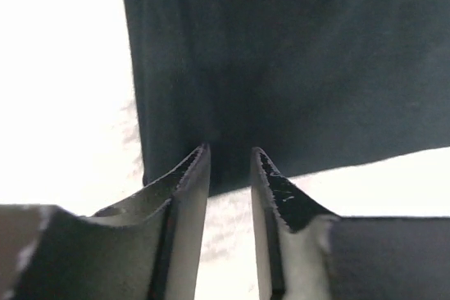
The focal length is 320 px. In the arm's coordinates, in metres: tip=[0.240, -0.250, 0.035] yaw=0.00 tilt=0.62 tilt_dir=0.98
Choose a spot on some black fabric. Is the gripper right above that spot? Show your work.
Black fabric: pixel (337, 42)
Where the gripper would land: (217, 136)
Gap right in the image ≈ 0.064 m
Gap up in the image ≈ 0.047 m
Image right, in the arm's axes = (cos(yaw), sin(yaw)) = (cos(0.00), sin(0.00)) = (1.000, 0.000)
Image up, in the arm's axes = (-sin(yaw), cos(yaw)) = (0.000, 1.000)
Move = gap right × image right + gap up × image up = 0.064 × (1.000, 0.000) + 0.047 × (0.000, 1.000) = (0.064, 0.047) m
Target = tip + move = (0.240, -0.250) + (0.064, 0.047) = (0.304, -0.203) m
Distance to move = √(0.064² + 0.047²) = 0.079 m
Lined up (within 0.02 m)? 0.079 ≥ 0.02, so no
